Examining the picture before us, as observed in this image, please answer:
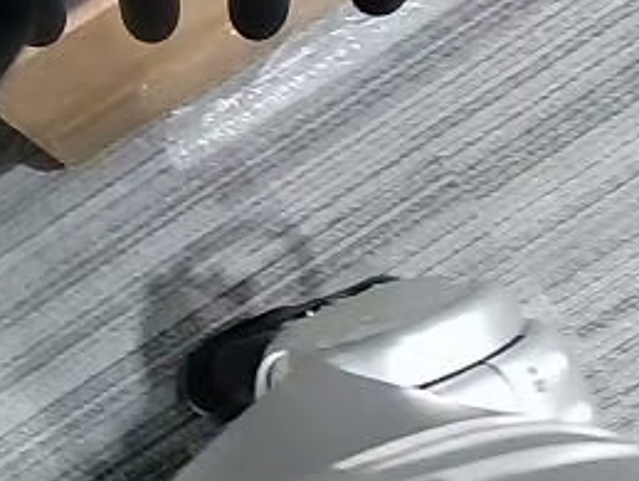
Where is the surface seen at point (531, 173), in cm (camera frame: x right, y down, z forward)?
(15.0, -5.0, 56.8)

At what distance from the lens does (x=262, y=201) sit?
563 mm

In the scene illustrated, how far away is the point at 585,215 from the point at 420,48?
0.553 ft

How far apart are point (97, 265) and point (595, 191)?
0.368 metres

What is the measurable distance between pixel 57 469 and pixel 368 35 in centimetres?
40.0

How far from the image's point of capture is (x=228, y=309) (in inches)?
21.71

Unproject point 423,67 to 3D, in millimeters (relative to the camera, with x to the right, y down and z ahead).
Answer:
(78, -132, 576)

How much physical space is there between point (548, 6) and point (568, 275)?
7.92 inches

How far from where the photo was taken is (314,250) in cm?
55.7

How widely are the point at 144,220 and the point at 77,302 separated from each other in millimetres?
80

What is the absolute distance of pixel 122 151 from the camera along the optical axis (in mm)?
568

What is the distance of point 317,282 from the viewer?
0.554 metres

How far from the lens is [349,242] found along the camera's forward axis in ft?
1.832

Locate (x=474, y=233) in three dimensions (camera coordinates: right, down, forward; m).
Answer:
(0.109, -0.007, 0.562)

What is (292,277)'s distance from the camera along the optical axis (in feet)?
1.821

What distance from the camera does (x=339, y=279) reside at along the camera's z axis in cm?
55.4

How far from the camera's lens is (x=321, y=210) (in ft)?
1.841

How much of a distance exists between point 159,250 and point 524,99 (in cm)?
29.4
